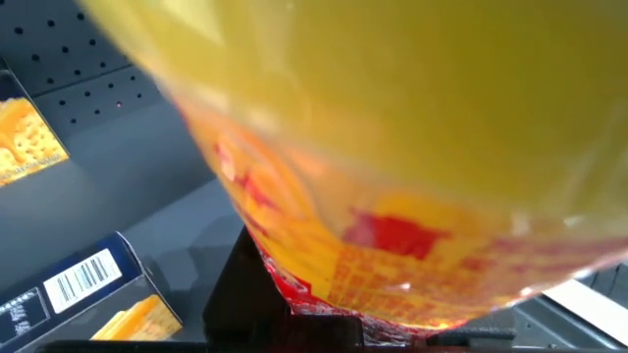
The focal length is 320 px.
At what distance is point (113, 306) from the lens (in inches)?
6.09

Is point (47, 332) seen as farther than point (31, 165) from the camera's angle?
No

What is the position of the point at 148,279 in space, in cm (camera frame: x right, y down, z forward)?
(-8.4, 5.1, 16.3)

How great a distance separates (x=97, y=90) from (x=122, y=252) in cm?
25.6

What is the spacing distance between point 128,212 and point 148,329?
0.133 meters

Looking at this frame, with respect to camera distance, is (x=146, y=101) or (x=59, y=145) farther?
(x=146, y=101)

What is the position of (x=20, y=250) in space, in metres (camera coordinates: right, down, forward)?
(-0.232, 0.055, 0.251)

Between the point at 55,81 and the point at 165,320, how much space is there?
26.6 cm

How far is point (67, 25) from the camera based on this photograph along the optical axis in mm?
299

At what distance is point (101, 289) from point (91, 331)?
0.024 metres

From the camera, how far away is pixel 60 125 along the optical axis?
12.74 inches

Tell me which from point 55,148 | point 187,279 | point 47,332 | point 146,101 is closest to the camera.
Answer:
point 47,332

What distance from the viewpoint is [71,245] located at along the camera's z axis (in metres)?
0.260

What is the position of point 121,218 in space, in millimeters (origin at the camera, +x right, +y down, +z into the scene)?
(-172, 33, 284)

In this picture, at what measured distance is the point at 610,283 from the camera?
40.6 centimetres

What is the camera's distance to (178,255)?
269 millimetres

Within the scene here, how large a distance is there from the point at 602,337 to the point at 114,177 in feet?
1.844

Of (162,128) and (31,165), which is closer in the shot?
(31,165)

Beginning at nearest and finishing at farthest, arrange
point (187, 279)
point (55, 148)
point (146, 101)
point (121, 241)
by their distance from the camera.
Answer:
1. point (121, 241)
2. point (187, 279)
3. point (55, 148)
4. point (146, 101)

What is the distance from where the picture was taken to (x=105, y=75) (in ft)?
1.109

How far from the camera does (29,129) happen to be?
0.285 metres

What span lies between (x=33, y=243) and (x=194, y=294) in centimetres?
13.9

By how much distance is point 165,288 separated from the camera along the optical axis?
24.9cm
